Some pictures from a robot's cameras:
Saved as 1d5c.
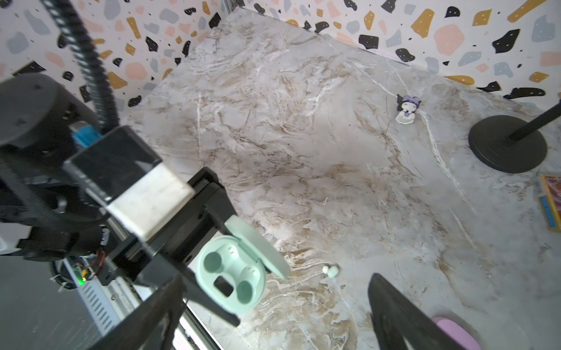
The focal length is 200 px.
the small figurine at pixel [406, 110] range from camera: 16.4 inches
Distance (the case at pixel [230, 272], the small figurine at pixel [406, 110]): 18.0 inches
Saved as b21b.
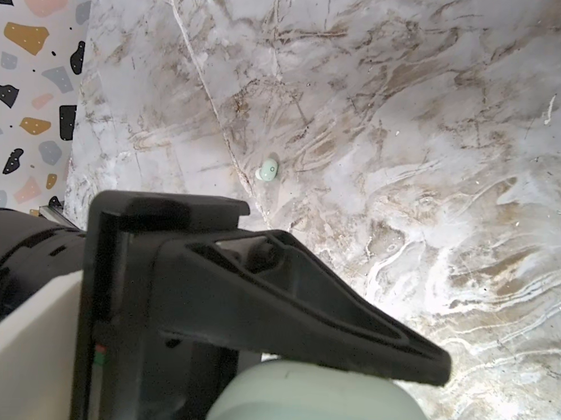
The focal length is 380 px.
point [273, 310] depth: 3.8 inches
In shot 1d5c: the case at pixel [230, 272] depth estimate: 6.0 inches
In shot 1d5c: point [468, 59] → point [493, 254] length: 15.2 inches
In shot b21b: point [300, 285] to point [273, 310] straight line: 1.7 inches
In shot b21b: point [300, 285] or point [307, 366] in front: point [307, 366]
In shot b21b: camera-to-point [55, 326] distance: 4.1 inches
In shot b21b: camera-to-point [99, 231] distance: 4.4 inches
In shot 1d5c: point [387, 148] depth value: 16.6 inches
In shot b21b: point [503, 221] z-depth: 10.5 inches
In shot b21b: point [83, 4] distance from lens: 25.9 inches
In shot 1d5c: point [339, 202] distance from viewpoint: 15.6 inches
